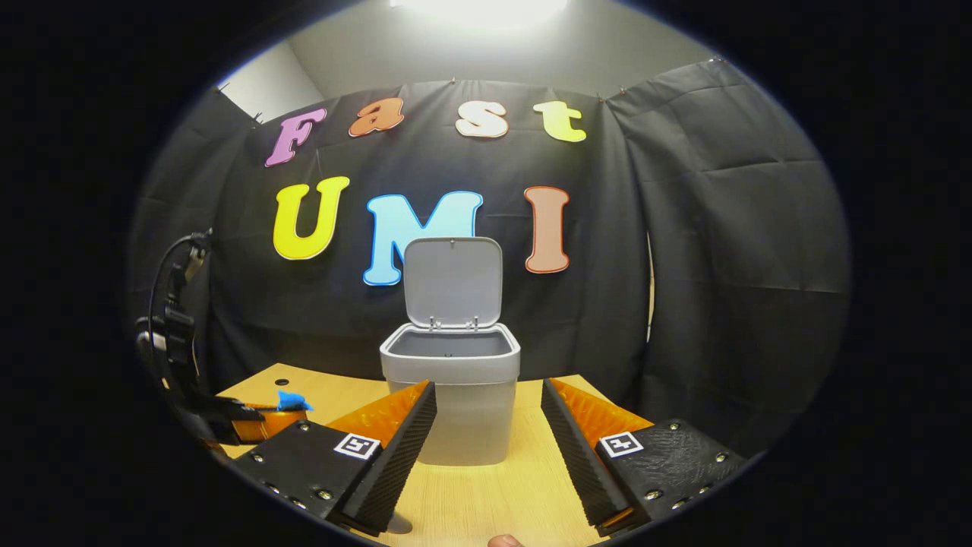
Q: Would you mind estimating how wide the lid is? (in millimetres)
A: approximately 191 mm
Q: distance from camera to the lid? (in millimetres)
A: approximately 455 mm
